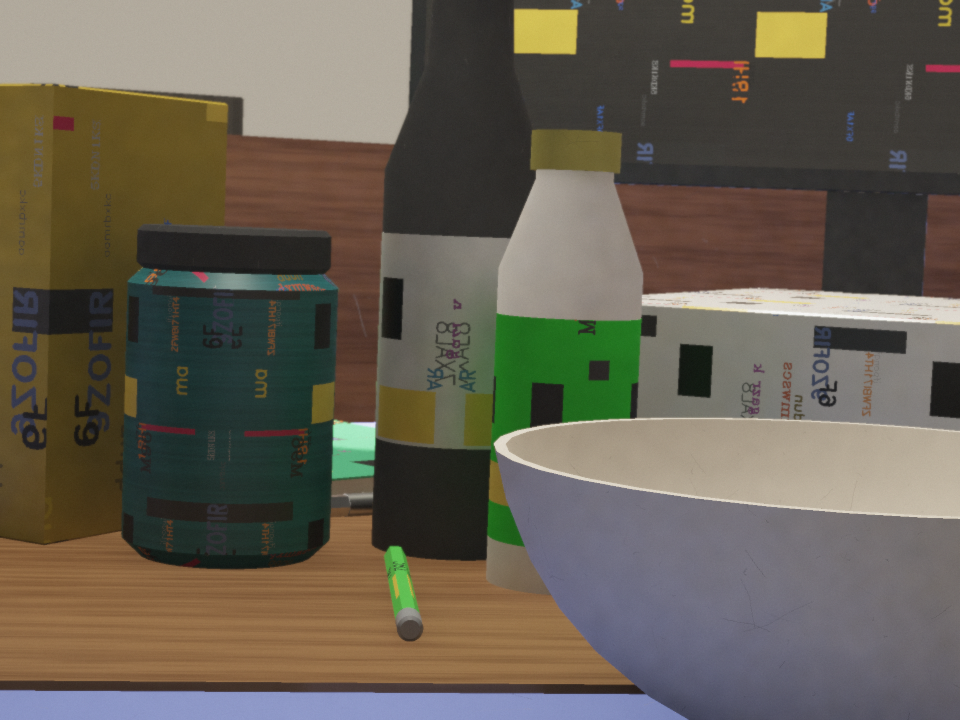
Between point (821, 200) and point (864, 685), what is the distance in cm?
106.2

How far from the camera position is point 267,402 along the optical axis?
2.016 ft

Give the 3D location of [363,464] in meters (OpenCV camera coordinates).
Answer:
(-0.052, 0.047, 0.826)

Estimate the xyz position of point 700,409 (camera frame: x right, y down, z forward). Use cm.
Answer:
(8.4, 1.9, 69.7)

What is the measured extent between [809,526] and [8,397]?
0.367 m

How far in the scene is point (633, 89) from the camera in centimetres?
104.2

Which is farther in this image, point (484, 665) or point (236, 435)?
point (236, 435)

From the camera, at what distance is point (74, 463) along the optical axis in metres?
0.660

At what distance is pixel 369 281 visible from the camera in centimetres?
126.5

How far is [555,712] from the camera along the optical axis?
1.533 feet

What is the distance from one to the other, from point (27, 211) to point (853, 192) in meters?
0.529

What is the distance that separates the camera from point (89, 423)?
2.183 ft

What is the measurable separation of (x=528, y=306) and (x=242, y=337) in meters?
0.096

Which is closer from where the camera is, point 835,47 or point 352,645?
point 352,645

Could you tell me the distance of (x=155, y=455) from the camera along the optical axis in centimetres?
61.8

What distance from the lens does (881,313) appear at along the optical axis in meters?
0.700

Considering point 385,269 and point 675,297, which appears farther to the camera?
point 675,297

